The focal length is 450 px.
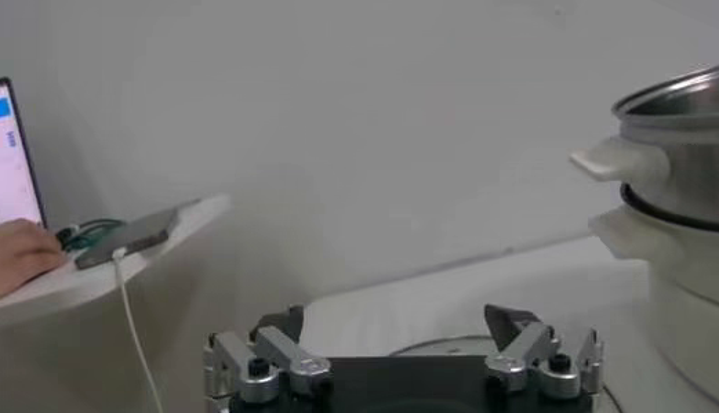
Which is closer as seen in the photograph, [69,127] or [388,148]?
[388,148]

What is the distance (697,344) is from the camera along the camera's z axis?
313 millimetres

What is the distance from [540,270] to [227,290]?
513mm

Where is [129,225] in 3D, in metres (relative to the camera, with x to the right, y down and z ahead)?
(-0.280, 0.023, 0.556)

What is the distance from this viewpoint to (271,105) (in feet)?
2.301

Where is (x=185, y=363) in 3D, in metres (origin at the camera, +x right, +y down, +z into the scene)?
(-0.322, 0.291, 0.843)

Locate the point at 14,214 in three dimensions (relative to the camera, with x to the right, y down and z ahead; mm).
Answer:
(-522, 13, 694)

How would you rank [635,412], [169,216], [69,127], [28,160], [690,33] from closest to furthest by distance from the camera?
[635,412], [169,216], [690,33], [28,160], [69,127]

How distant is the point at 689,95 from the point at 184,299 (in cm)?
78.2

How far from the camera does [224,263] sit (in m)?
0.780

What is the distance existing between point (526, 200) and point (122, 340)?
75.7 centimetres

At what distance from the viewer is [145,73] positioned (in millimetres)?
722

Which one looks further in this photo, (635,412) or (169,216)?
(169,216)

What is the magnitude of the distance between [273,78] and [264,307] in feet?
1.256

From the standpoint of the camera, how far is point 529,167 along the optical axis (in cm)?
66.6

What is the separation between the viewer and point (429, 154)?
26.85 inches

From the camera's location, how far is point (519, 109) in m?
0.648

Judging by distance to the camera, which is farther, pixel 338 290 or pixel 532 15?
pixel 338 290

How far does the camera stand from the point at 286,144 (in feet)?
2.336

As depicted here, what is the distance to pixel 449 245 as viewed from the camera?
712mm

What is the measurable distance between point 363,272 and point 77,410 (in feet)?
2.136

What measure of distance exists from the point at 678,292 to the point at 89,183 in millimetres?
842

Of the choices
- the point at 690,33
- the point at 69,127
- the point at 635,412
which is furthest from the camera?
the point at 69,127
